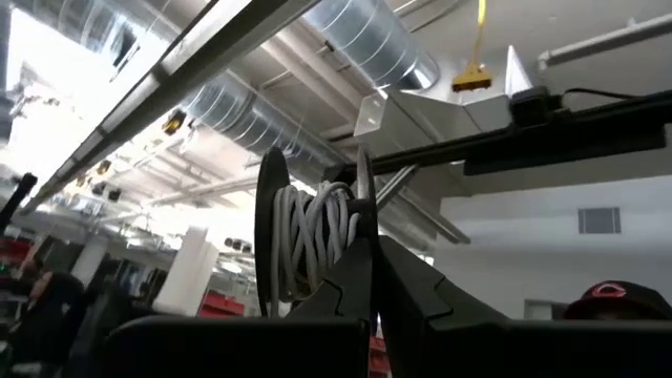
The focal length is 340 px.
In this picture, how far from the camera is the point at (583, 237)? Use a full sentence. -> In camera coordinates, the point at (583, 237) has a depth of 3.00 m.
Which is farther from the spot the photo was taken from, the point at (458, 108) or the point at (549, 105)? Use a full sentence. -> Between the point at (549, 105) and the point at (458, 108), the one that lies farther from the camera is the point at (458, 108).
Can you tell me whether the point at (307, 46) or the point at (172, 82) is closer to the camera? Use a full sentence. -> Of the point at (307, 46) and the point at (172, 82), the lower depth value goes to the point at (172, 82).
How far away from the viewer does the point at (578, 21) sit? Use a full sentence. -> From the lens, the point at (578, 21) is about 1.77 m away.
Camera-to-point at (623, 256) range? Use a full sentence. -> Seen from the camera, the point at (623, 256) lies at a depth of 2.76 m.
